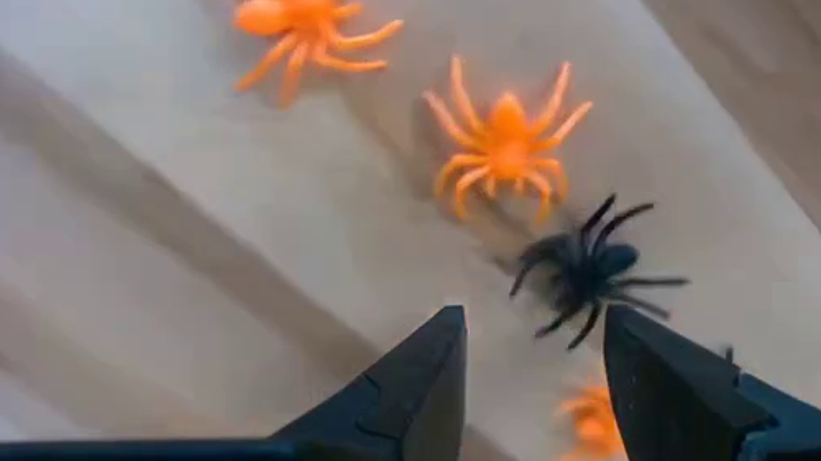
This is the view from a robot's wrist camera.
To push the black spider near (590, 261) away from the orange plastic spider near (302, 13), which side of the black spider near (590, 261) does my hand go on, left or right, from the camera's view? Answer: left
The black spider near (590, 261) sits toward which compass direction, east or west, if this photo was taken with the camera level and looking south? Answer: west
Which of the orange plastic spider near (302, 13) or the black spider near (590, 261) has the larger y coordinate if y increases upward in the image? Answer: the orange plastic spider
